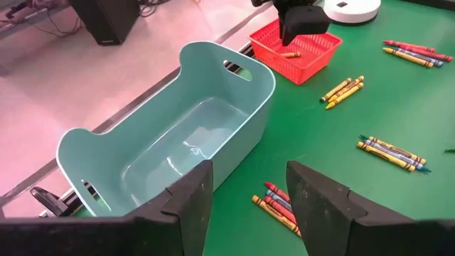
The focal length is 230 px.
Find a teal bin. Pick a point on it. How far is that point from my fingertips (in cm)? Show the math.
Where the fingertips would meet: pixel (250, 170), depth: about 11.0 cm
Teal bin: pixel (197, 123), depth: about 42.9 cm
Forward = object depth - fingertip depth = 42.9 - 11.0 = 31.9 cm
Right of the fingertips: about -6.9 cm
Down from the fingertips: about -3.2 cm
Straight-line distance = sqrt(forward^2 + right^2 + down^2) = sqrt(31.9^2 + (-6.9)^2 + (-3.2)^2) = 32.8 cm
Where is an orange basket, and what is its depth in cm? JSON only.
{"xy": [316, 46], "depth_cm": 47.8}
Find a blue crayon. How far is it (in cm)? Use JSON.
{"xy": [271, 194], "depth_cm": 33.4}
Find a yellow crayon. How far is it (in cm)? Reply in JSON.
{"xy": [258, 201], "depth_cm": 33.1}
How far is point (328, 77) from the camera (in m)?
0.46
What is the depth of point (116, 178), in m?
0.37
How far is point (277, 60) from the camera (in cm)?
44.9
